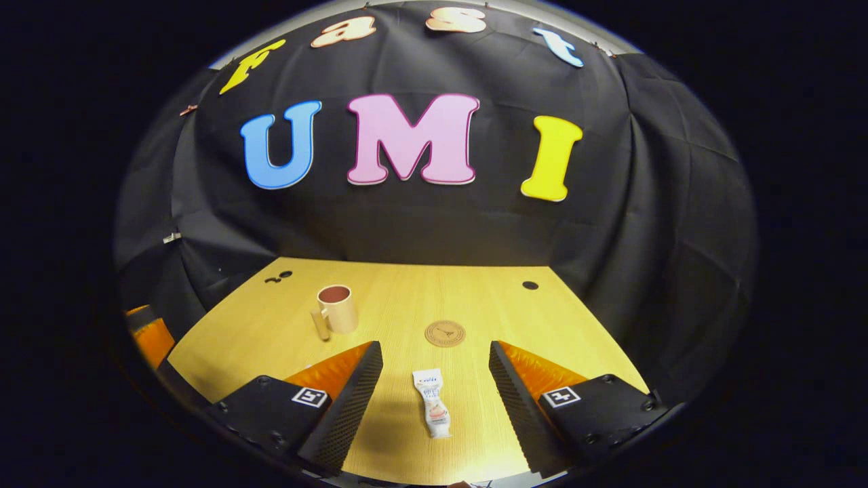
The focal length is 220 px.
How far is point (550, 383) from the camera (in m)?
0.079
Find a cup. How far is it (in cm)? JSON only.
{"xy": [337, 309], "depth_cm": 39.5}
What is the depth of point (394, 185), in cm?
58.6
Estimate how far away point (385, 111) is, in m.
0.460
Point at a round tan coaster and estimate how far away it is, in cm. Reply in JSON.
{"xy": [445, 334], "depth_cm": 44.7}
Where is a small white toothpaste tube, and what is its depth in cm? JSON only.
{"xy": [433, 402], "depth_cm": 26.9}
